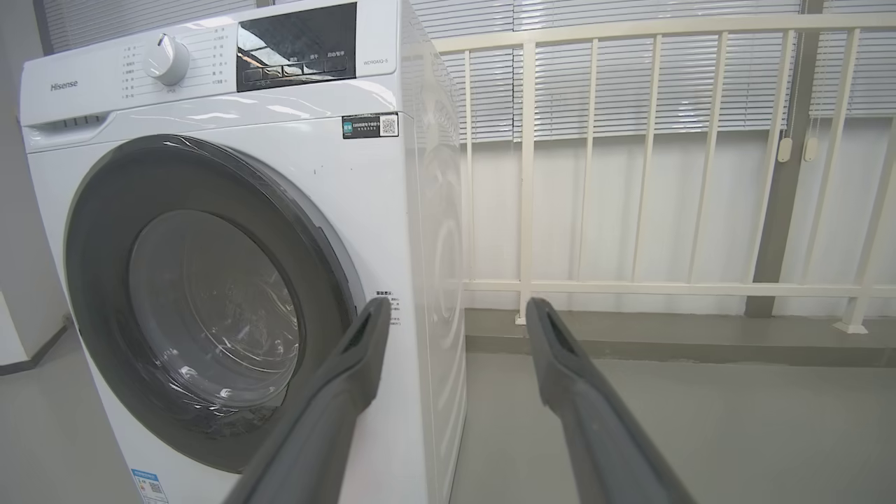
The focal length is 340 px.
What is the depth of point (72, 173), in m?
0.481
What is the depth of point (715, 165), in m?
1.189
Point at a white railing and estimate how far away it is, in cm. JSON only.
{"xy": [525, 176], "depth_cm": 124.4}
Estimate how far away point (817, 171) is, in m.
1.131
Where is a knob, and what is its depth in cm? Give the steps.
Location: (166, 59)
Edge pixels: (155, 80), (179, 42)
Size in the image = sqrt((179 - 155)^2 + (80 - 42)^2) = 45 px
Real size ≈ 5.4 cm
Depth = focal length * real size / size in the image = 340 * 5.4 / 45 = 40.8 cm
